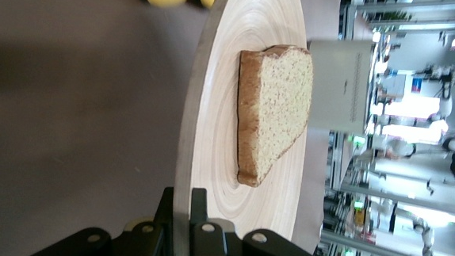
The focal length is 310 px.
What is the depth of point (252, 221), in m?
0.288
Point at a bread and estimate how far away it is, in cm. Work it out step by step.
Position in the image: (276, 78)
Edges: (271, 167), (277, 45)
Size in pixels = sqrt((277 - 271)^2 + (167 - 45)^2) = 122 px
Real size ≈ 11.0 cm
Distance from the camera = focal length * real size / size in pixels = 310 * 11.0 / 122 = 28.0 cm
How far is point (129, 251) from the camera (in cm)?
9.9
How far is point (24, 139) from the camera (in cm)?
21.3
